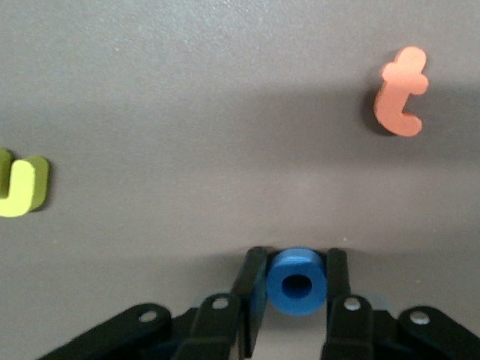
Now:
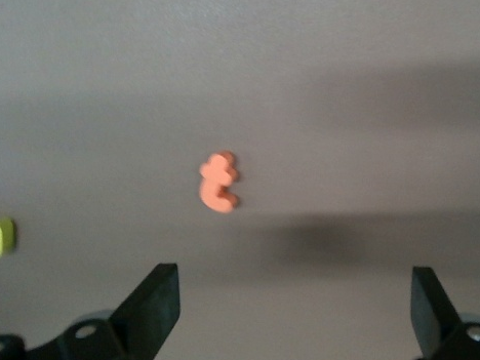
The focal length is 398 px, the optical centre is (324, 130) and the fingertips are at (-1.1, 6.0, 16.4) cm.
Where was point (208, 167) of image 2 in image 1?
[394, 67]
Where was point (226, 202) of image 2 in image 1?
[416, 123]
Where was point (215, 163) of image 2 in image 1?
[406, 60]
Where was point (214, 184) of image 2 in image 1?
[402, 93]
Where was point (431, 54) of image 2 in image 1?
out of view
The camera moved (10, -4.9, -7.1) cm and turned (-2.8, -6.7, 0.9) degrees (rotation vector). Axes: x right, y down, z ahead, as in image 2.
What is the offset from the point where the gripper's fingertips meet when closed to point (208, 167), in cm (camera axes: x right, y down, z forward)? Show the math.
Match in image 1: (394, 67)
Lens distortion: small
With the camera's turn undone = (394, 67) rotated by (2.8, 6.7, -0.9) degrees = (443, 43)
Shift in x = 443 - 208 = 235 px
Pixels from centre = 443 - 324 = 119 px
Depth = (focal length * move right - pixels from centre * move ahead) / shift = (398 * 10 - 119 * (-7.1)) / 235 = (3980 - (-844.9)) / 235 = 4824.9 / 235 = 20.5 cm
Right of the camera = (x - centre x) * depth / focal length = (208 - 324) * 20.5 / 398 = -6.0 cm
Down from the camera = (y - centre y) * depth / focal length = (167 - 130) * 20.5 / 398 = 1.9 cm
From the fingertips = (right, down, depth) - fingertips = (-6.0, 1.9, 20.5) - (-1.1, 6.0, 16.4) = (-4.9, -4.1, 4.1) cm
Between the fingers? no
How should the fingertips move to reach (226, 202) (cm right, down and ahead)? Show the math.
Match in image 1: (416, 123)
Lens distortion: small
With the camera's turn undone = (416, 123) rotated by (2.8, 6.7, -0.9) degrees = (467, 101)
Shift in x = 467 - 226 = 241 px
Pixels from centre = 467 - 324 = 143 px
Depth = (focal length * move right - pixels from centre * move ahead) / shift = (398 * 10 - 143 * (-7.1)) / 241 = (3980 - (-1015.3)) / 241 = 4995.3 / 241 = 20.7 cm
Right of the camera = (x - centre x) * depth / focal length = (226 - 324) * 20.7 / 398 = -5.1 cm
Down from the camera = (y - centre y) * depth / focal length = (202 - 130) * 20.7 / 398 = 3.7 cm
From the fingertips = (right, down, depth) - fingertips = (-5.1, 3.7, 20.7) - (-1.1, 6.0, 16.4) = (-4.0, -2.3, 4.3) cm
Between the fingers? no
